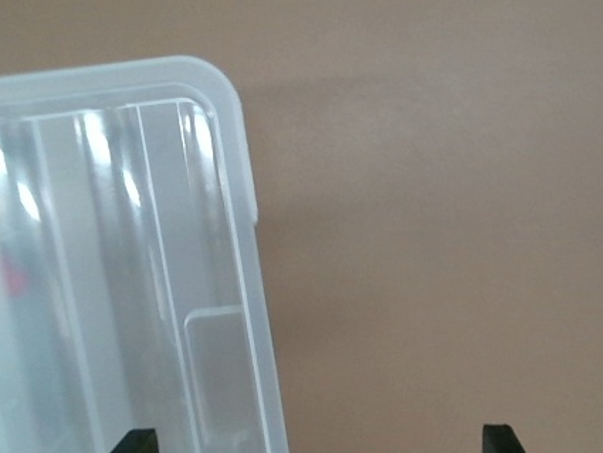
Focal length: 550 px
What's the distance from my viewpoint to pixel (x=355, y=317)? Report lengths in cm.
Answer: About 52 cm
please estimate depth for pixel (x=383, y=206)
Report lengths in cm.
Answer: About 50 cm
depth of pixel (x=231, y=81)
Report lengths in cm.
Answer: About 50 cm
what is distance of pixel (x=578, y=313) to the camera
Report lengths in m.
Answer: About 0.51 m
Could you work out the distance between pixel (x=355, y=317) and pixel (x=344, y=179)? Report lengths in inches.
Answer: About 5 in
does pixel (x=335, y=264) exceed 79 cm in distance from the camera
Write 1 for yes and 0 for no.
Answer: 0
